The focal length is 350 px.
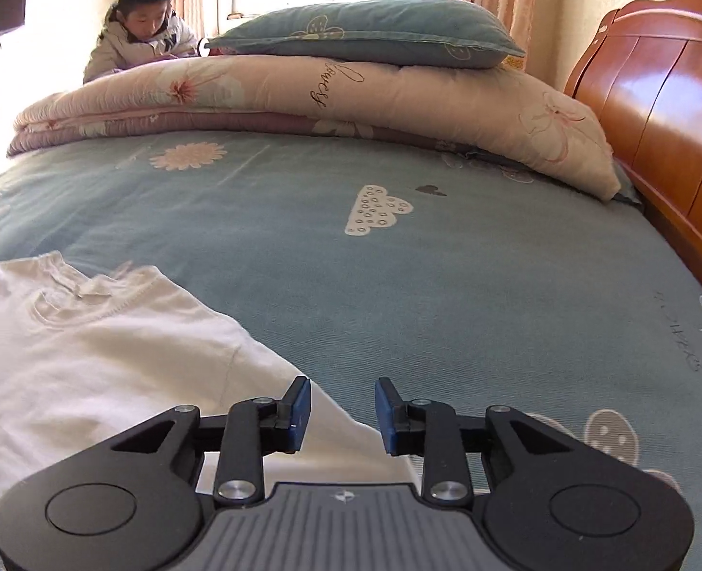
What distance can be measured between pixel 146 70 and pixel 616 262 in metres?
1.002

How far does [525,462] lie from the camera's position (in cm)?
6.0

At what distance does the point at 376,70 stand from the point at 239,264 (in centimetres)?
49.1

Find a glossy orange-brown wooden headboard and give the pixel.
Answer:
[670,93]

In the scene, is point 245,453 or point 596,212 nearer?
point 245,453

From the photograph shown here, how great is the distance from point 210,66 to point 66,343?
65.5 centimetres

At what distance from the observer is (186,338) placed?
0.714 ft

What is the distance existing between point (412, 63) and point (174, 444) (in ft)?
2.450

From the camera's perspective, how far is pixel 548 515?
0.045 metres

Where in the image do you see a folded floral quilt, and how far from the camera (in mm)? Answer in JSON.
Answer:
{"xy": [309, 103], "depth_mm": 608}

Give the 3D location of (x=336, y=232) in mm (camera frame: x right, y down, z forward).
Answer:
(-15, -54, 362)

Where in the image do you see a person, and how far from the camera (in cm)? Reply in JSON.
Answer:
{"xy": [140, 31], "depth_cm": 84.1}

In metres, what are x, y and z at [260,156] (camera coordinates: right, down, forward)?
(-0.146, -0.210, 0.543)

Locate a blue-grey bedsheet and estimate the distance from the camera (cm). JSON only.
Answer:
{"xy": [453, 286], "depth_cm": 30.7}

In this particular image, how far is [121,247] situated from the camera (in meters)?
0.328

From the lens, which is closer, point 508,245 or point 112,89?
point 508,245

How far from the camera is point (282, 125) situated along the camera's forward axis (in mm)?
671

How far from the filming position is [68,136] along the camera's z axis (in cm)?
75.9

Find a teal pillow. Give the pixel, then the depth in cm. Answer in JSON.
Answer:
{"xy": [371, 33], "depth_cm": 58.5}

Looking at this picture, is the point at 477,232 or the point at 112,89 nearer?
the point at 477,232

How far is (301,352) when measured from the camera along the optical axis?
240 millimetres

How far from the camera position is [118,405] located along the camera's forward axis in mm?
181
